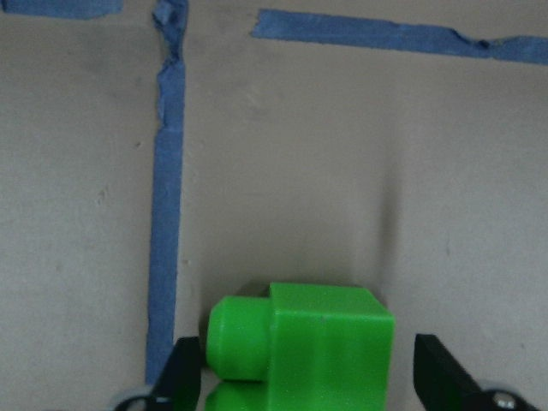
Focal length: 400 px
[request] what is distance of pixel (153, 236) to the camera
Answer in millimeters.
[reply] About 145 millimeters
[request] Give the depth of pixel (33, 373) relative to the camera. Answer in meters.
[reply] About 0.148 meters
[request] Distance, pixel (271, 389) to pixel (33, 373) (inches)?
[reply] About 3.7 inches
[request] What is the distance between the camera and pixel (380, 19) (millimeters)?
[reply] About 142 millimeters
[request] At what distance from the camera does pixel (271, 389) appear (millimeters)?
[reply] About 122 millimeters
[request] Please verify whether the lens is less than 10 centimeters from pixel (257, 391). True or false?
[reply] False
